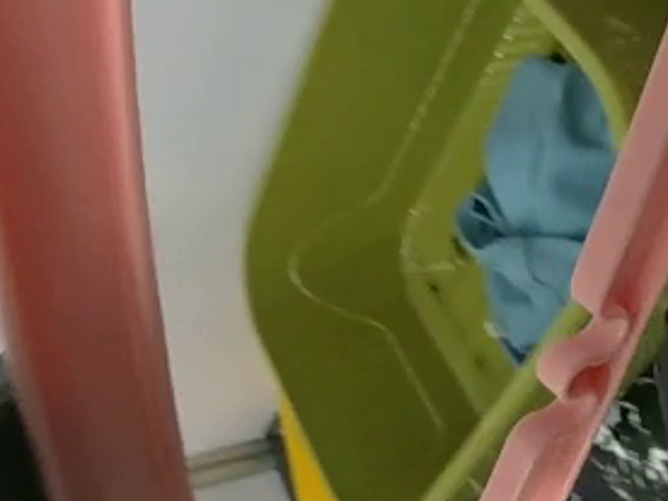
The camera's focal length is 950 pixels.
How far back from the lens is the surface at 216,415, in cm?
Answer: Somewhere near 105.6 centimetres.
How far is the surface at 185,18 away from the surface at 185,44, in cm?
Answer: Looks like 2.2 centimetres.
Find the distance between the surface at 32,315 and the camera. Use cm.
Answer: 7.9 centimetres, roughly.
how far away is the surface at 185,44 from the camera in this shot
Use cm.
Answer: About 60.6 centimetres.
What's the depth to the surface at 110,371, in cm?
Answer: It's 8.4 centimetres away.
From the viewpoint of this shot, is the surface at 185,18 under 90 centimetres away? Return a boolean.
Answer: true
